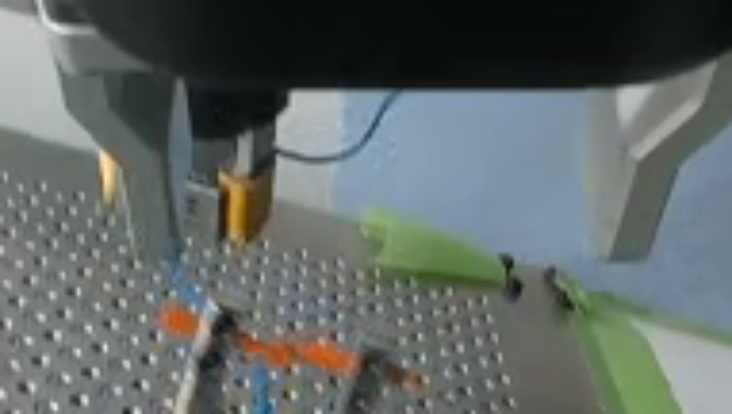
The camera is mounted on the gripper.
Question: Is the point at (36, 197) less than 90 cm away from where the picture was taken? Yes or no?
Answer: Yes

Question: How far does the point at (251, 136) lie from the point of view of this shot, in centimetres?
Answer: Close to 40.7 cm.

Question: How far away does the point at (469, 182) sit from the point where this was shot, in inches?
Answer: Roughly 31.4 in from the viewpoint.

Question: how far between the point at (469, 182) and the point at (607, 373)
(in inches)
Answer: ~9.3 in

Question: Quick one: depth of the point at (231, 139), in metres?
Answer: Roughly 0.405 m from the viewpoint.

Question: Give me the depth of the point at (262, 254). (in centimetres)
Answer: Looks like 59.8 cm.

